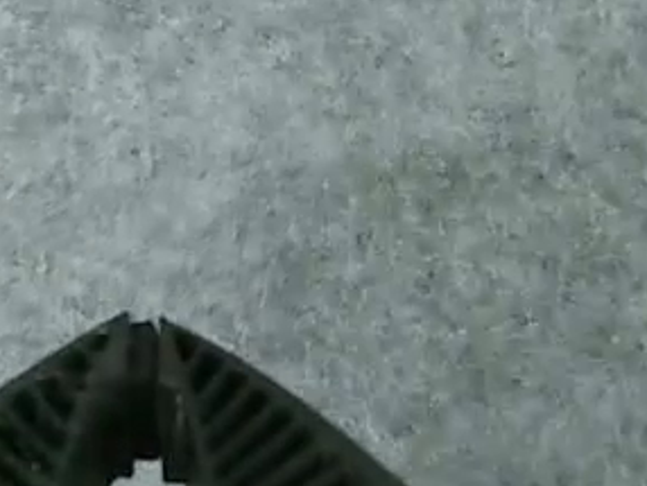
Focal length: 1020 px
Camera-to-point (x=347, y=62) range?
about 18.5 cm
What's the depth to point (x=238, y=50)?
about 18.3 cm
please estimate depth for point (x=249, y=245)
about 17.8 cm
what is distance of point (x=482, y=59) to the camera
about 18.8 cm
